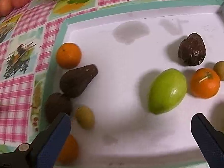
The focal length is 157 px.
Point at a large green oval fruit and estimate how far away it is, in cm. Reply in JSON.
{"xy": [167, 91], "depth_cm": 15.4}
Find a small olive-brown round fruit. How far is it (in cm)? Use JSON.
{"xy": [85, 117], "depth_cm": 17.0}
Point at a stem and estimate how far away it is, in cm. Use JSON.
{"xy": [207, 77], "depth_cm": 15.5}
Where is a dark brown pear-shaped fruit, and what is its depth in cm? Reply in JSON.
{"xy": [77, 80], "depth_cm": 18.6}
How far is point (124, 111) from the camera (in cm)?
18.4
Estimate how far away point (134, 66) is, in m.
0.21
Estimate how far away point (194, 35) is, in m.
0.20
